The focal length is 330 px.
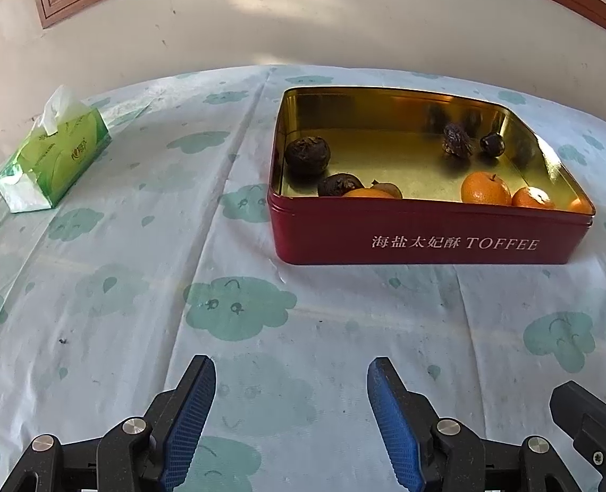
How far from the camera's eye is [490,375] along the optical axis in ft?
0.49

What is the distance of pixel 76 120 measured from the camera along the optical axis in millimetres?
294

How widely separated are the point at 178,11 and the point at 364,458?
760 millimetres

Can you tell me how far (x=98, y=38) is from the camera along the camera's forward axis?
21.29 inches

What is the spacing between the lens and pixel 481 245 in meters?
0.19

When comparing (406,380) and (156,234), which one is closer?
(406,380)

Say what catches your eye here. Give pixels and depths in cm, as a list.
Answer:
- red toffee tin (426, 240): 18.7 cm
- green tissue box (53, 155): 26.3 cm
- cloud-print tablecloth (86, 290): 19.8 cm

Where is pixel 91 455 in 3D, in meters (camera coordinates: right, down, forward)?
(-0.054, 0.052, 0.057)

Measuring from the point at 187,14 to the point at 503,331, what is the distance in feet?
2.39

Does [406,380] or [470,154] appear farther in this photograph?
[470,154]

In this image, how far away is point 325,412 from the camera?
0.467 feet

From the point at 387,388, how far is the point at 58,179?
0.35 metres

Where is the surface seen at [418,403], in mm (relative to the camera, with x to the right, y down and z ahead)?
(33, 44, 81)

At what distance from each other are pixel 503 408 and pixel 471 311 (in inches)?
2.46

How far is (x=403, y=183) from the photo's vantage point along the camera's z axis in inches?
10.27

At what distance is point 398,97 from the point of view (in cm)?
29.3

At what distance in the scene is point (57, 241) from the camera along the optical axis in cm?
23.7

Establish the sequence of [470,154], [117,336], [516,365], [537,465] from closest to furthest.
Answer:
[537,465] < [516,365] < [117,336] < [470,154]
